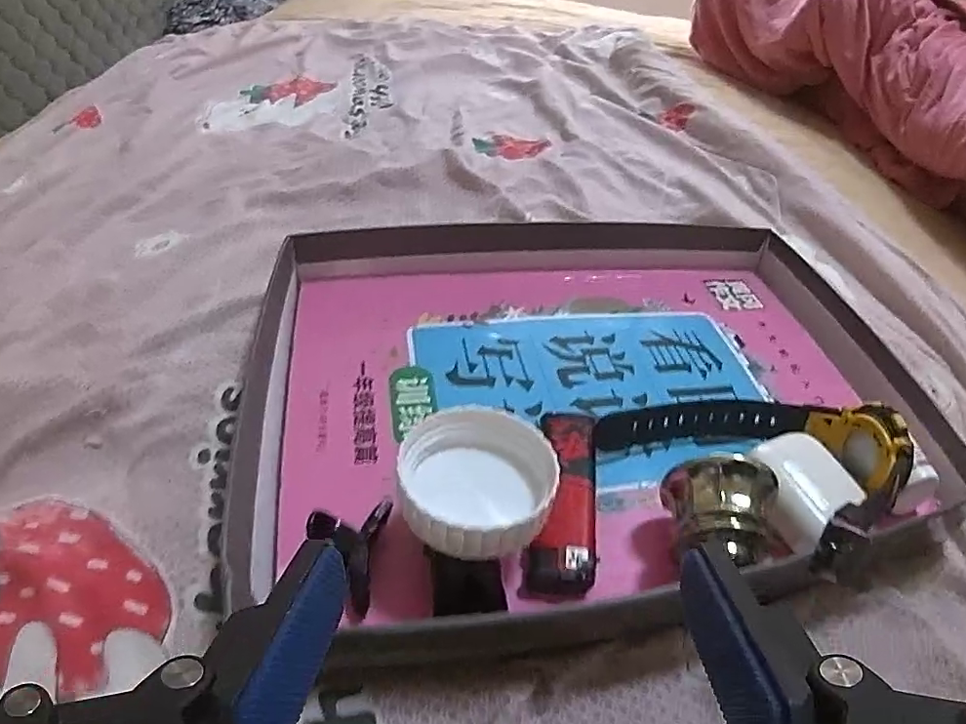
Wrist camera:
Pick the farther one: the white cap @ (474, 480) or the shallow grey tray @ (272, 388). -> shallow grey tray
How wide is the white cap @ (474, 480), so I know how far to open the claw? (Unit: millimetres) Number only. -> 50
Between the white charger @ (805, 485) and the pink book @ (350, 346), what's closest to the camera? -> white charger
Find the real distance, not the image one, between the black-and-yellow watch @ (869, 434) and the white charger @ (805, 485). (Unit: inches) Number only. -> 1.6
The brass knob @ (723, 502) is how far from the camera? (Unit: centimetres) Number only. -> 18.6
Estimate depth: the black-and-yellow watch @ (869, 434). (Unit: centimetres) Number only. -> 22.0
